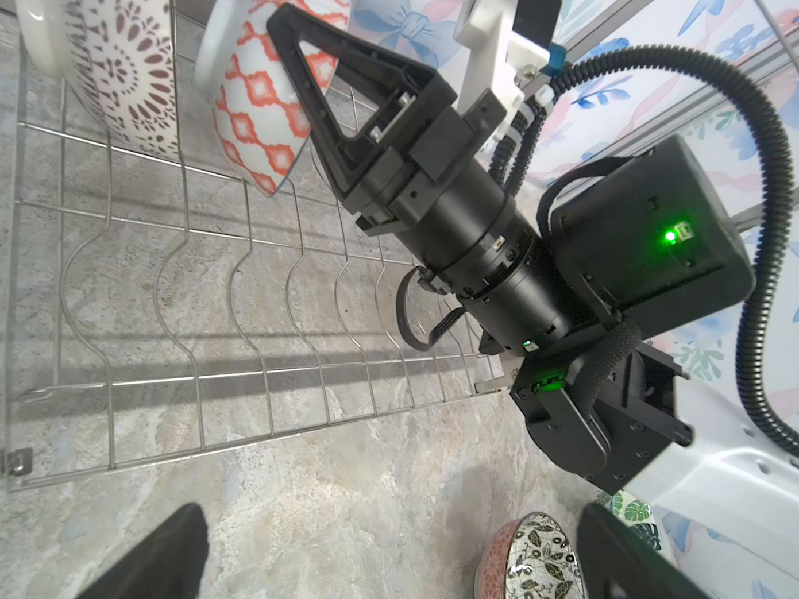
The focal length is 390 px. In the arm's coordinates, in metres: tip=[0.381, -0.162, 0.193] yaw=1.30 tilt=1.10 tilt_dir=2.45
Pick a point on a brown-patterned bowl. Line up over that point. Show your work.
Brown-patterned bowl: pixel (117, 49)
Where the gripper would land: (190, 524)
Error right in the image ≈ -0.098 m
Error up in the image ≈ 0.168 m
Image right, in the arm's axes = (cos(yaw), sin(yaw)) = (cos(1.30), sin(1.30)) = (0.267, 0.964)
Image up, in the arm's axes = (-sin(yaw), cos(yaw)) = (-0.964, 0.267)
Move = error right · image right + error up · image up = -0.098 · (0.267, 0.964) + 0.168 · (-0.964, 0.267) = (-0.188, -0.050) m
Target = tip + move = (0.381, -0.162) + (-0.188, -0.050) = (0.193, -0.212) m
Length of the move = √((-0.188)² + (-0.050)²) = 0.195 m
Lined up to begin with (within 0.02 m)? 0.195 ≥ 0.02, so no
